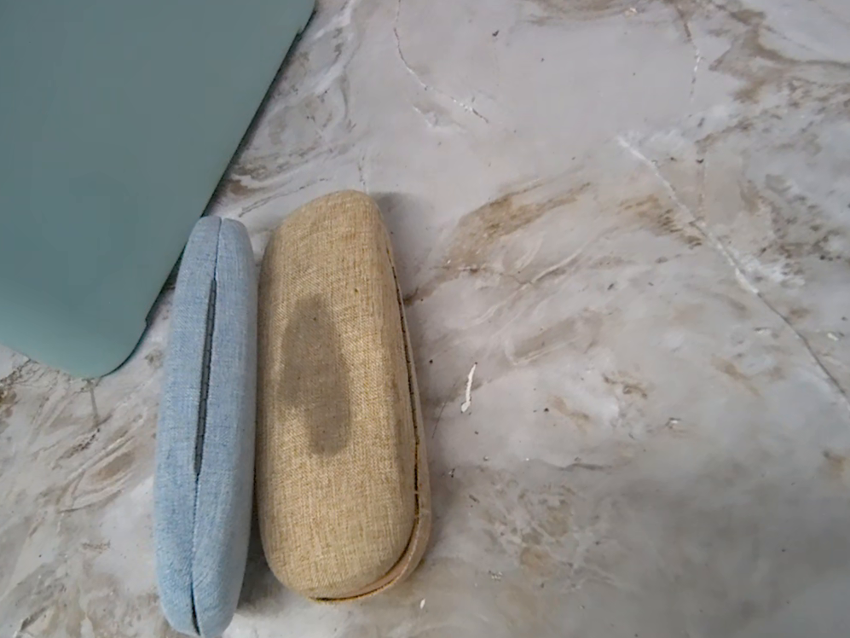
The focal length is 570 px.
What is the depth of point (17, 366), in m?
0.35
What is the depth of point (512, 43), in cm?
28.2
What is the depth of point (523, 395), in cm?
21.4
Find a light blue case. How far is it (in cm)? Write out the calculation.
Pixel: (205, 423)
Endpoints: (196, 634), (217, 218)
Apparent size = sqrt((217 - 196)^2 + (634 - 218)^2) = 417 px
Actual size: about 14.1 cm
Distance = focal length * actual size / apparent size = 570 * 14.1 / 417 = 19.3 cm
